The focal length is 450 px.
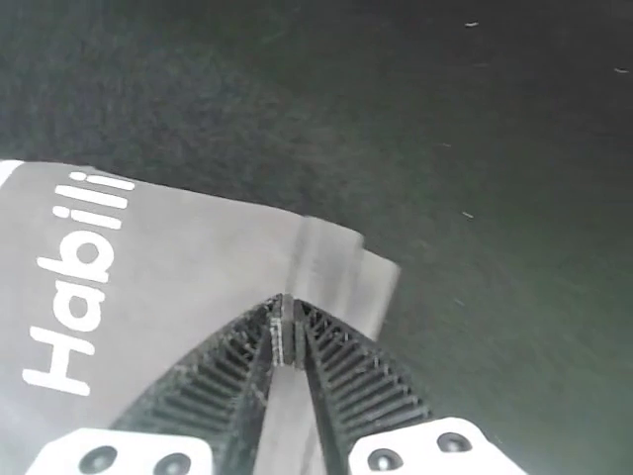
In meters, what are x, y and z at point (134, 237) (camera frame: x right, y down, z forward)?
(-0.061, 0.003, 0.155)

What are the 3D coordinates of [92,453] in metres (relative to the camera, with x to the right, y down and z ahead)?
(-0.036, 0.037, 0.074)

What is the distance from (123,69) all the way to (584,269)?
0.205 m

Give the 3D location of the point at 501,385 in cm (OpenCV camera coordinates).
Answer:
(7.6, 6.2, 18.1)

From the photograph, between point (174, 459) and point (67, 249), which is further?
point (67, 249)

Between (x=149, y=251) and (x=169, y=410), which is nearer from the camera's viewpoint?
(x=169, y=410)

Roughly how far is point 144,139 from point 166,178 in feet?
0.061

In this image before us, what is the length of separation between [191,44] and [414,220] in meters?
0.117

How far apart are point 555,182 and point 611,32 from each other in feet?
0.232

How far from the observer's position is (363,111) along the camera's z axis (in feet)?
0.611

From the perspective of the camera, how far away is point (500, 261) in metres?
0.185

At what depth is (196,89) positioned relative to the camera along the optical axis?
18.4 cm

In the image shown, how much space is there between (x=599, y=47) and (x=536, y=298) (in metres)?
0.110

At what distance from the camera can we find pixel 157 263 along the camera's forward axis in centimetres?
15.4

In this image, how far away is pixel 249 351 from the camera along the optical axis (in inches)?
4.07

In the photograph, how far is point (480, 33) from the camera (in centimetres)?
19.0

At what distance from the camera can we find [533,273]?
0.185 m

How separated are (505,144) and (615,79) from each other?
56 mm

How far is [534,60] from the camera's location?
190 millimetres

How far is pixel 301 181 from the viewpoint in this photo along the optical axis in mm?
184
